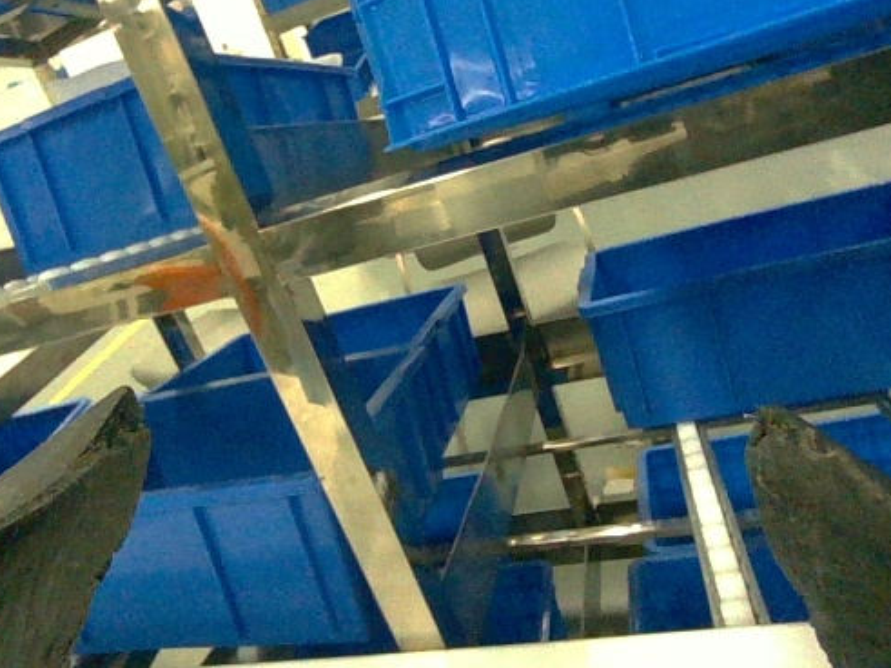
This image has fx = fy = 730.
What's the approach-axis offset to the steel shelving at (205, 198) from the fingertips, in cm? 30.8 cm.
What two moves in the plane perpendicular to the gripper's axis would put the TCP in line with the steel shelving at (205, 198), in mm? Move the gripper 116 mm to the left and 119 mm down.
